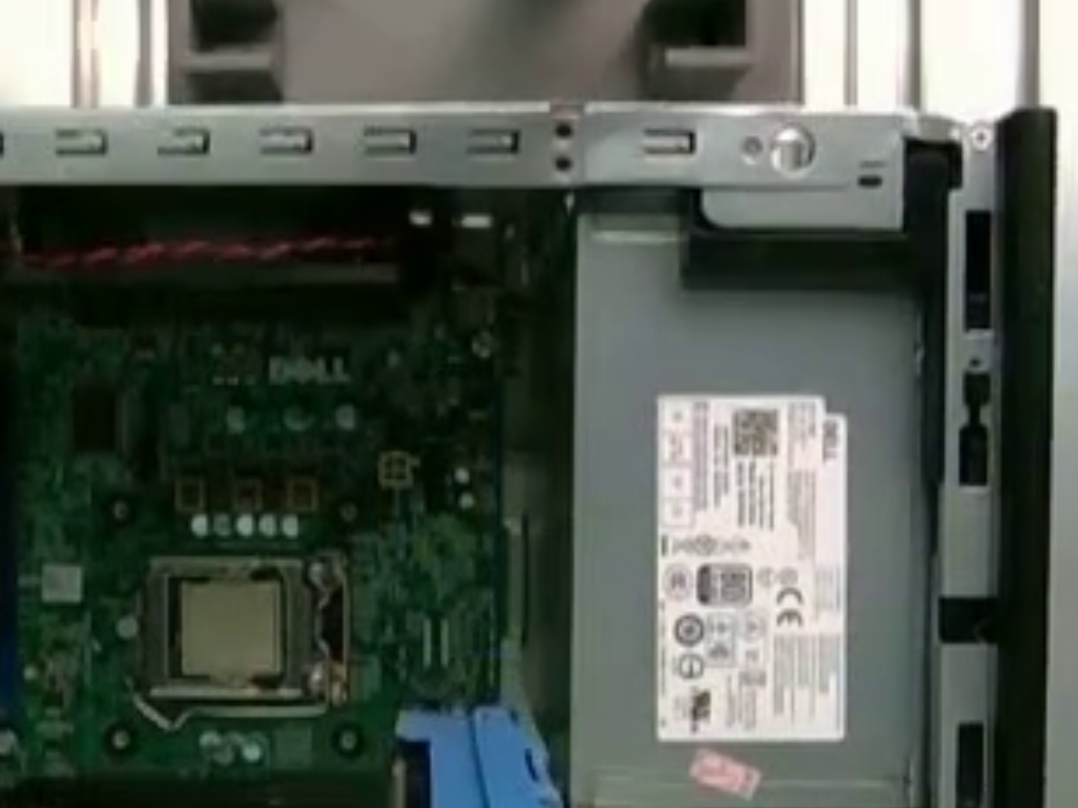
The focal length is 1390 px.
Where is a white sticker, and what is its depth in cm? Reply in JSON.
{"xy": [747, 463], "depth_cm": 31.0}
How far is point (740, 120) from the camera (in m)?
0.295
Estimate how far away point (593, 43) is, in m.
0.457
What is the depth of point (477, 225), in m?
0.446
